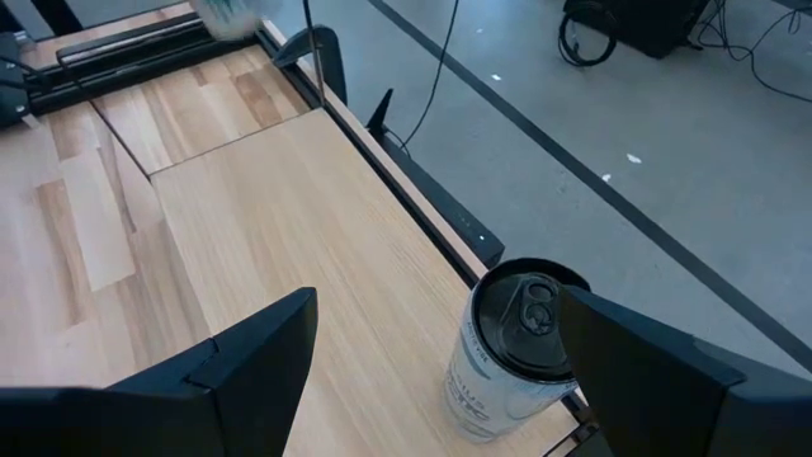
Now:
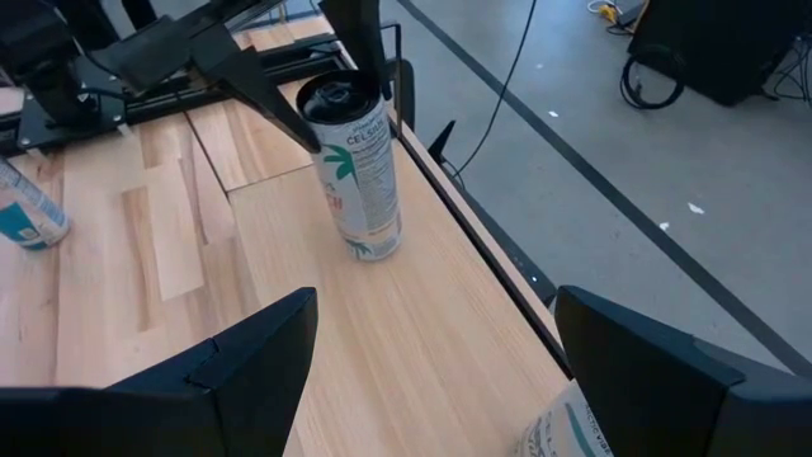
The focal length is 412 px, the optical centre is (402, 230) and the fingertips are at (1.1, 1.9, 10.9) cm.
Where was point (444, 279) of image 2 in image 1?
[374, 240]
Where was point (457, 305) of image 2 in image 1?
[387, 262]
